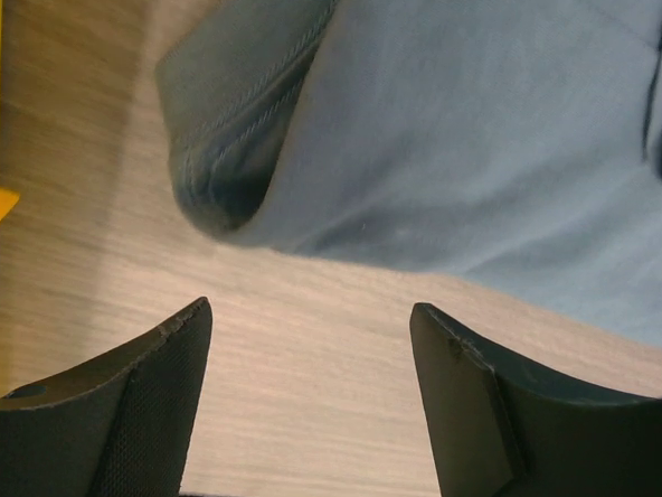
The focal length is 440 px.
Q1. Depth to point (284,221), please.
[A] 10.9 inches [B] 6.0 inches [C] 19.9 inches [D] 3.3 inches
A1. [B]

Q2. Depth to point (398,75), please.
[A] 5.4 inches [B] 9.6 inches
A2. [A]

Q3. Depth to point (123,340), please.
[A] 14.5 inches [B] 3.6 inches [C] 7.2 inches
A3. [C]

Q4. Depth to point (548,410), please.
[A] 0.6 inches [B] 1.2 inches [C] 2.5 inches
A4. [C]

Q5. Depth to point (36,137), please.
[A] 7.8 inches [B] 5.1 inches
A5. [B]

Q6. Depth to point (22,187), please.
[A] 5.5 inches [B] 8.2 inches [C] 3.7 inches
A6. [A]

